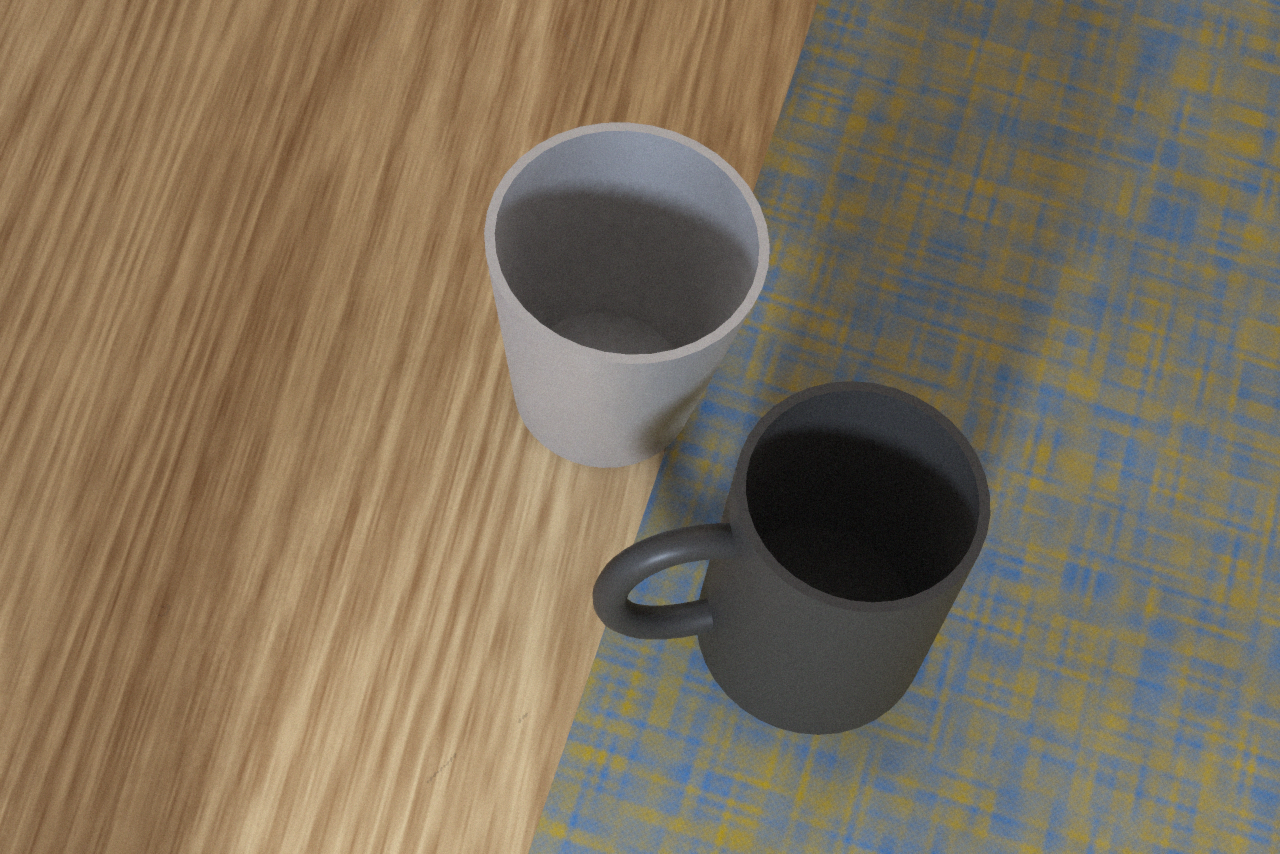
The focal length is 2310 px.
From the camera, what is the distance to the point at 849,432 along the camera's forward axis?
2.179 feet

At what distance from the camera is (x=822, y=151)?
0.792 meters

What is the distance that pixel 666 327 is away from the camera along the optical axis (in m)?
0.742

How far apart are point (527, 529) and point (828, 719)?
0.364ft

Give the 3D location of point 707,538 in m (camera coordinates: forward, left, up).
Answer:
(0.629, -0.018, -0.030)

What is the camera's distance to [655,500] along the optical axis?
2.370 ft

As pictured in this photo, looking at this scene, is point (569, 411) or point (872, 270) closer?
point (569, 411)

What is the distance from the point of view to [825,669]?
646mm

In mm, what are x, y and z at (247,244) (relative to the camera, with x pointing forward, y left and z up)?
(754, 128, 59)

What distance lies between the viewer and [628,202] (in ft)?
2.317

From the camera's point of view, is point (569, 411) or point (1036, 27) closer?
point (569, 411)

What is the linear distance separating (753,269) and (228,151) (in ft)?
0.667

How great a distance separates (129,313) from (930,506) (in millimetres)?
263

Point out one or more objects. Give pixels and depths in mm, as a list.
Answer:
- cup (620, 283): 737 mm

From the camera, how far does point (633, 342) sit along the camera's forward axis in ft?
2.441

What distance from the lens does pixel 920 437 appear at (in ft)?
2.141

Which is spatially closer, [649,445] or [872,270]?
[649,445]

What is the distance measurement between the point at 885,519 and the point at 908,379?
0.070 meters
